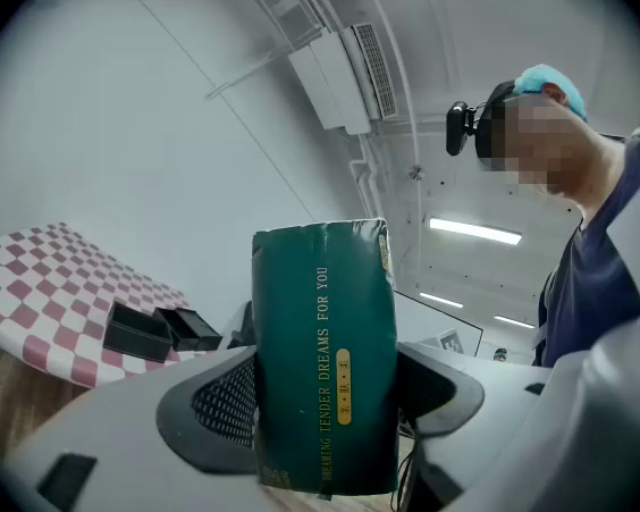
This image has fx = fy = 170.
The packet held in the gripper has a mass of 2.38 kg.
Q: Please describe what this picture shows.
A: A gripper holds a packet with printed lettering in a white-walled room, with a checkered cloth on a table to the left and a person wearing a head-mounted device to the right.
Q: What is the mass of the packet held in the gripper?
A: The mass of the packet is 2.38 kg.
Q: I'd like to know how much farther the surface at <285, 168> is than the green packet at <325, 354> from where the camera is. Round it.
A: 1.6 meters
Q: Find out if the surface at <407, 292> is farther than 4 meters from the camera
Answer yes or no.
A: yes
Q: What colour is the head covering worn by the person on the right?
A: Light blue.
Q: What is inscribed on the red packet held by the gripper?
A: The packet is green, not red; its text includes "TENDER DREAMS FOR YOU".
